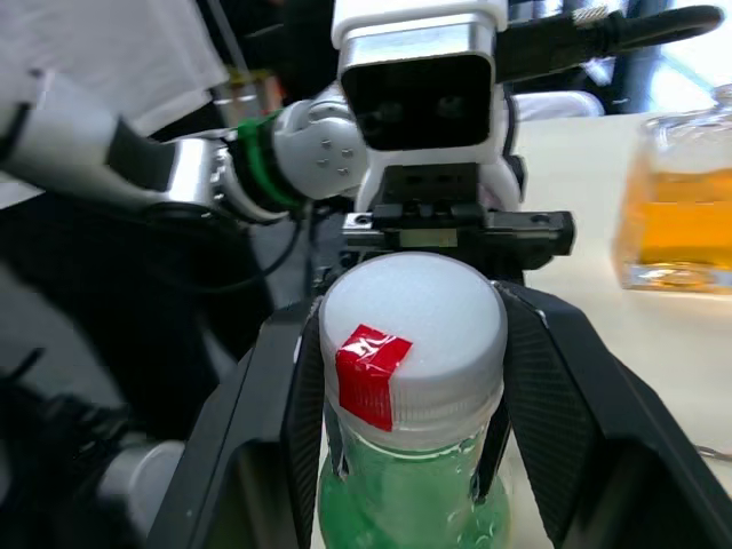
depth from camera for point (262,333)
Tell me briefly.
Close to 0.075 m.
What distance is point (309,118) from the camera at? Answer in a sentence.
Its depth is about 0.249 m.
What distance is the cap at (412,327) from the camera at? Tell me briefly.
Roughly 0.083 m.
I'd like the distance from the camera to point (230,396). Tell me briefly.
Roughly 0.064 m from the viewpoint.
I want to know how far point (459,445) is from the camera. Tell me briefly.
Around 0.091 m.
